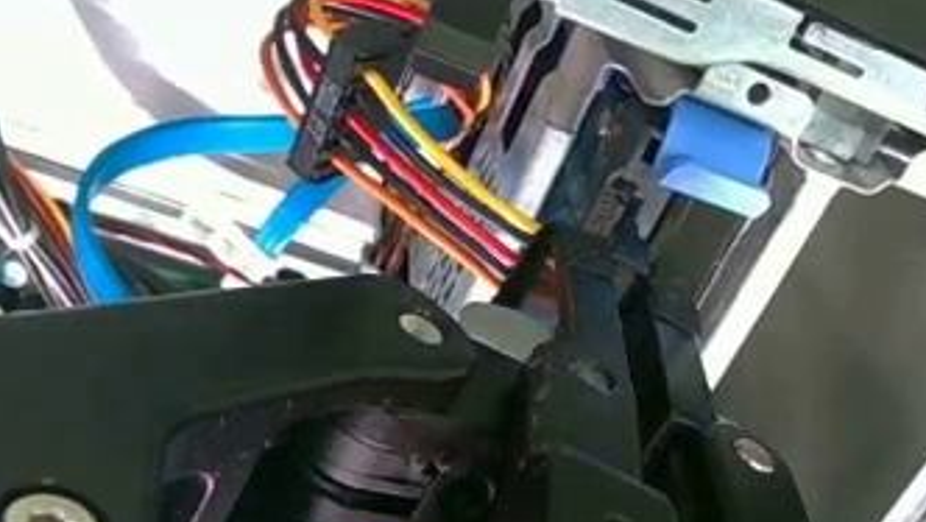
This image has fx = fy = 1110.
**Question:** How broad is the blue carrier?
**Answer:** ~17 mm.

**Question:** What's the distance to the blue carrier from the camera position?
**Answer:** ~159 mm.

